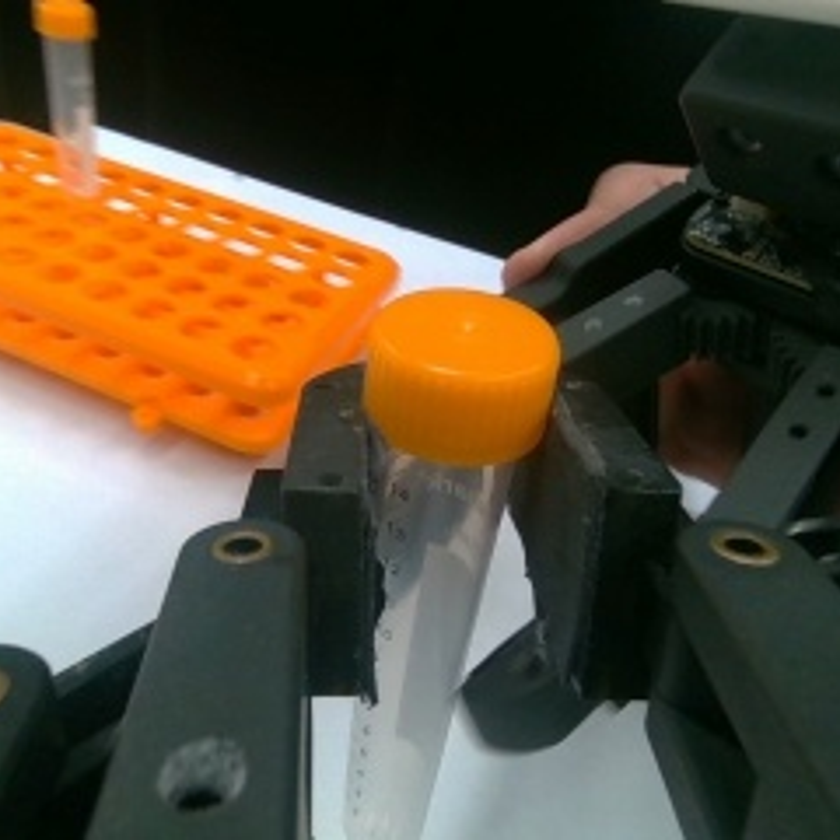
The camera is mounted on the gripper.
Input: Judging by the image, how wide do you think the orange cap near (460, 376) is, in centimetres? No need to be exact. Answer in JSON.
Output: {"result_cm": 2}
